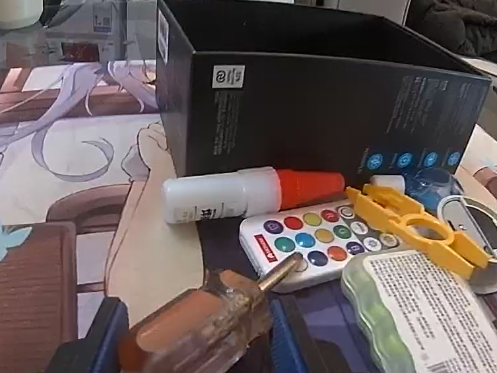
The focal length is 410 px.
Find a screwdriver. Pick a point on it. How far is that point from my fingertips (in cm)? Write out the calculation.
Where the fingertips would meet: at (200, 308), depth ≈ 13.1 cm
Screwdriver: at (200, 334), depth ≈ 10.3 cm
Forward = object depth - fingertip depth = 10.3 - 13.1 = -2.8 cm
Right of the fingertips ≈ 0.0 cm
Down from the fingertips ≈ 0.0 cm
Total distance = sqrt(forward^2 + right^2 + down^2) = sqrt((-2.8)^2 + 0.0^2 + 0.0^2) = 2.8 cm
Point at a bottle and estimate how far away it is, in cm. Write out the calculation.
Pixel: (248, 191)
Edges: (251, 169), (256, 214)
Span in pixels = sqrt((256 - 251)^2 + (214 - 169)^2) = 45 px
Physical span ≈ 2.0 cm
Depth = focal length * physical span / span in pixels = 410 * 2.0 / 45 = 18.2 cm
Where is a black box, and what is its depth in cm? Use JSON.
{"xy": [255, 84], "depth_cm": 15.8}
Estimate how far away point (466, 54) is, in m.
0.86
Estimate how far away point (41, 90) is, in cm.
28.5
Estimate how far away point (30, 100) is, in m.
0.27
